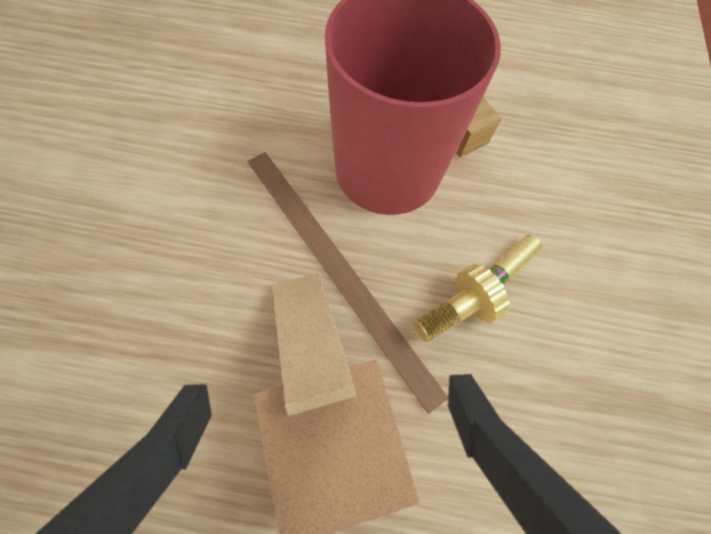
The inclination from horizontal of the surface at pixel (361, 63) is 88°.
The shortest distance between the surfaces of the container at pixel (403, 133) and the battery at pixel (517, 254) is 3 in.
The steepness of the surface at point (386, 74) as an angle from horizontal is 88°.
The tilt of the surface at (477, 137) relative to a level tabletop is 90°.
